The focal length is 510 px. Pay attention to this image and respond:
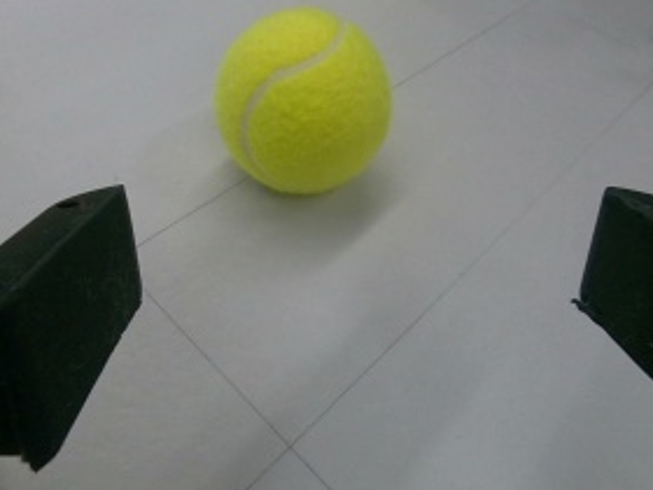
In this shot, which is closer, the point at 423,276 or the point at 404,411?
the point at 404,411

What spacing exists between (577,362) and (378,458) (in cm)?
7.8

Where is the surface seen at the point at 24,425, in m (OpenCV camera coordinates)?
(-0.040, 0.024, 0.066)

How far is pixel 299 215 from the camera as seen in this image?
7.96 inches

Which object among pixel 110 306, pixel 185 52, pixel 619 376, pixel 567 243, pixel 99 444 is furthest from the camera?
pixel 185 52

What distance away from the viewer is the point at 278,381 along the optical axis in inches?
6.24

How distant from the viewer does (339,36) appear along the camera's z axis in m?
0.17

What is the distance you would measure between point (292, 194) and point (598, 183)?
140 millimetres

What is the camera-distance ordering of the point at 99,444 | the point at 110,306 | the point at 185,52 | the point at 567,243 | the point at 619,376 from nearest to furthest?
the point at 110,306 < the point at 99,444 < the point at 619,376 < the point at 567,243 < the point at 185,52

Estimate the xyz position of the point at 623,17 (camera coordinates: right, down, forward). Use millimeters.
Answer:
(194, -148, 330)

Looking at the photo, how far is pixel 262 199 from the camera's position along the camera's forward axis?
20.6 centimetres

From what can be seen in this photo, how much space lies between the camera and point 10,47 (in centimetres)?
25.5

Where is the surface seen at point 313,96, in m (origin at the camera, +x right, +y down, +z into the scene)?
(-0.004, -0.047, 0.163)

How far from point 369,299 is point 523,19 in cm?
23.5

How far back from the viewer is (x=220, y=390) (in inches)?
6.08

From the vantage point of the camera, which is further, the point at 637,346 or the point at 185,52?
the point at 185,52

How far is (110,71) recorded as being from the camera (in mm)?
249

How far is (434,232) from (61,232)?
15.2 centimetres

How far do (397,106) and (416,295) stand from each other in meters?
0.11

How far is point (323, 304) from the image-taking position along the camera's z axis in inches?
6.98

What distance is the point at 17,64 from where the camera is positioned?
0.811 feet

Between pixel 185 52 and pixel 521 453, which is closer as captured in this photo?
pixel 521 453

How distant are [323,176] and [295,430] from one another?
8.6 cm
